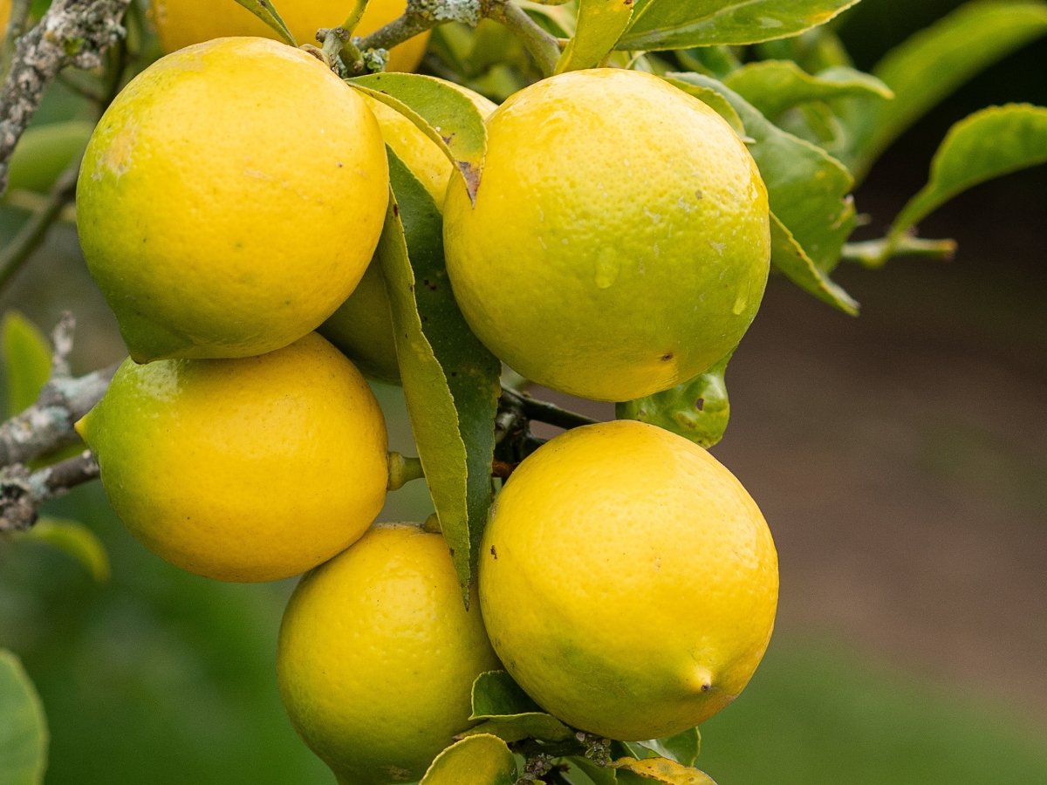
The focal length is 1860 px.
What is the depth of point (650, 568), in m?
0.35
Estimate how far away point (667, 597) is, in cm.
34.8
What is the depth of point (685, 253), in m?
0.34
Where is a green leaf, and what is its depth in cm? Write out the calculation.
Position in the image: (440, 367)
Opposite edges: (390, 150), (465, 594)
Size in the image = sqrt((465 - 390)^2 + (594 - 150)^2) = 450 px
True size: about 9.0 cm
Distance from the camera = focal length * true size / size in the image = 1860 * 9.0 / 450 = 37.2 cm
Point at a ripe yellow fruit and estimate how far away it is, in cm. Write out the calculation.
Position in the image: (609, 236)
Opposite edges: (609, 399), (612, 69)
Size in the image = sqrt((612 - 609)^2 + (399 - 69)^2) = 330 px
True size: about 6.1 cm
Distance from the camera = focal length * true size / size in the image = 1860 * 6.1 / 330 = 34.4 cm
